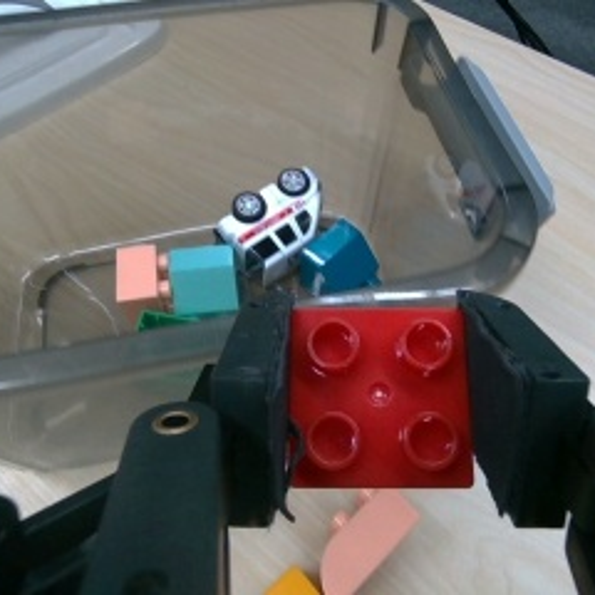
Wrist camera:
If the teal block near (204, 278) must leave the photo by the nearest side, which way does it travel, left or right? left
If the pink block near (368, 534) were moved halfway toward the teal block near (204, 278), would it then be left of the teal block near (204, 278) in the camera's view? no
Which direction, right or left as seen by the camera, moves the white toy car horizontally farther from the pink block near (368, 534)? left
